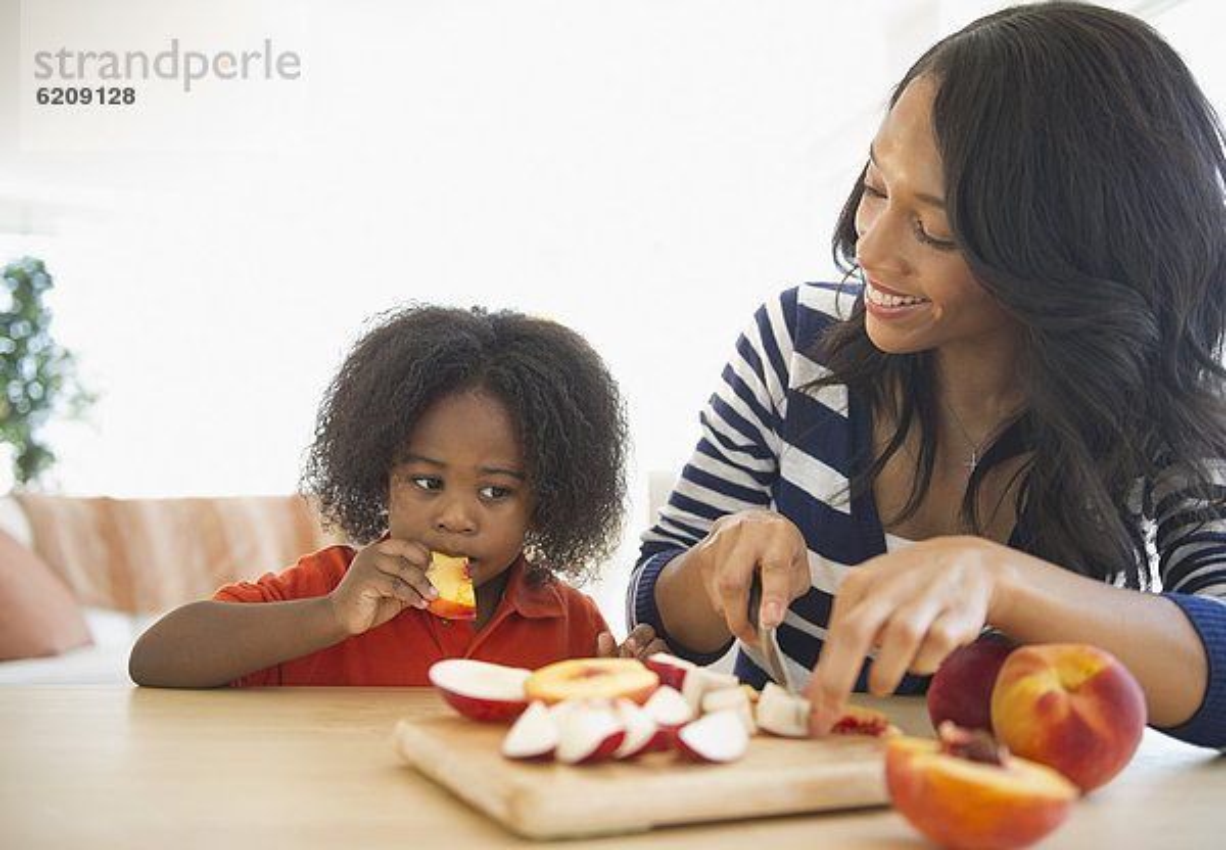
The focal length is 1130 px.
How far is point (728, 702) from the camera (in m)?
0.875
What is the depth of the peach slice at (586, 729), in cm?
74.0
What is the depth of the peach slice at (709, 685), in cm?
91.8
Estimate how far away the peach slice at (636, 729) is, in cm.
75.9
